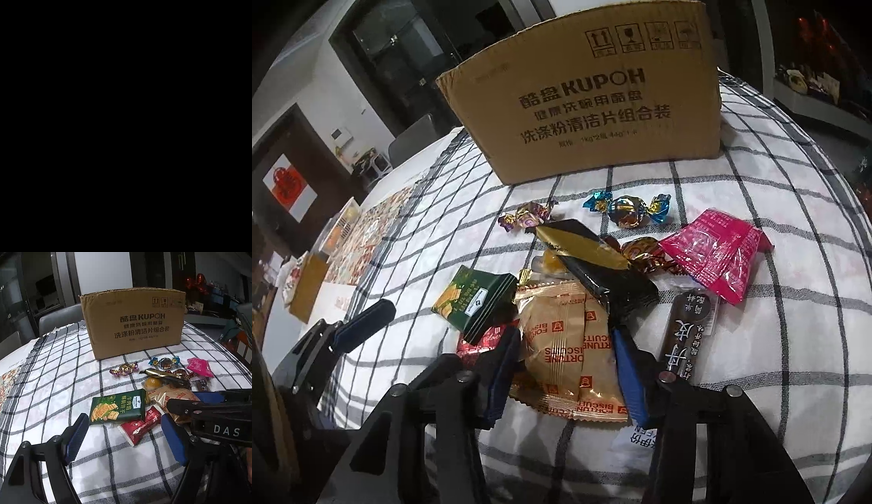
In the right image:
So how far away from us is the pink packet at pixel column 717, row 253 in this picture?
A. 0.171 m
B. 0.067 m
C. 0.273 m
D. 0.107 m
D

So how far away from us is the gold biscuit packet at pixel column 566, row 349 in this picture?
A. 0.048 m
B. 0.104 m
B

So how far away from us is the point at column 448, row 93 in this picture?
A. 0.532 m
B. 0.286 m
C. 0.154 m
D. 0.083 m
C

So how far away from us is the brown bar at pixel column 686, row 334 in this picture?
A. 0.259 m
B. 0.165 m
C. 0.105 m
C

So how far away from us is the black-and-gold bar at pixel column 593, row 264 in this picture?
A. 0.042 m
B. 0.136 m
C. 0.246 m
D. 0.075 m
B

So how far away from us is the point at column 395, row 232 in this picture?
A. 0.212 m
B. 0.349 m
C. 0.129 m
B

